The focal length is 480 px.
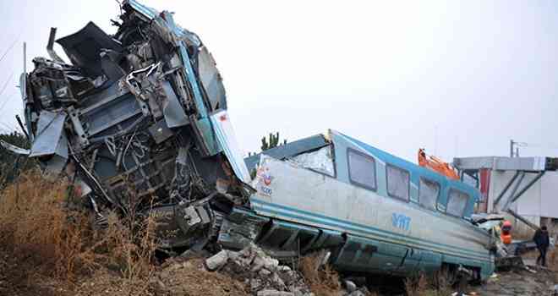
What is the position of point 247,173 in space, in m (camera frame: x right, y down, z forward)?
(-0.38, 0.31, 5.75)

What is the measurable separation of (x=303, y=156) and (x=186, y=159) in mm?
2042

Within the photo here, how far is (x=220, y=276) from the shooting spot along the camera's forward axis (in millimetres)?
4926

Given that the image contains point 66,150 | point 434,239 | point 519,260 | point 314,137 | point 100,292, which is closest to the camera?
point 100,292

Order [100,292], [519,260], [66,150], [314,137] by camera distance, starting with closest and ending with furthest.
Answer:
[100,292]
[66,150]
[314,137]
[519,260]

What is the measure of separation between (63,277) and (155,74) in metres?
2.41

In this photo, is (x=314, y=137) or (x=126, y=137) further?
(x=314, y=137)

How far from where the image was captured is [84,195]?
5.51 metres

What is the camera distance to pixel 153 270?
4598 millimetres

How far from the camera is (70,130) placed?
18.4 ft

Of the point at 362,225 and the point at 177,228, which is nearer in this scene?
the point at 177,228

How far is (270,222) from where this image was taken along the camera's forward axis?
6.08 metres

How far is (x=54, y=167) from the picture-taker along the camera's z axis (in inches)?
215

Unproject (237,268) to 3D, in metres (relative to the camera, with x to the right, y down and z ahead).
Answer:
(-0.46, 1.32, 5.21)

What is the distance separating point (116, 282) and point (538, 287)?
34.7 ft

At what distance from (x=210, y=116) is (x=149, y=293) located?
221 centimetres

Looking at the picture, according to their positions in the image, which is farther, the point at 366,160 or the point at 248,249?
the point at 366,160

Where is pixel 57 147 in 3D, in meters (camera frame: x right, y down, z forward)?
(-2.51, 0.00, 5.39)

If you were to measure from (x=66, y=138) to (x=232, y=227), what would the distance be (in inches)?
87.0

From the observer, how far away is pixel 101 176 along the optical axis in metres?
5.71

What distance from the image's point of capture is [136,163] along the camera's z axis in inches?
223

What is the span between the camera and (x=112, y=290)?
4.12 m

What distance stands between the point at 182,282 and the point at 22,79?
308 cm
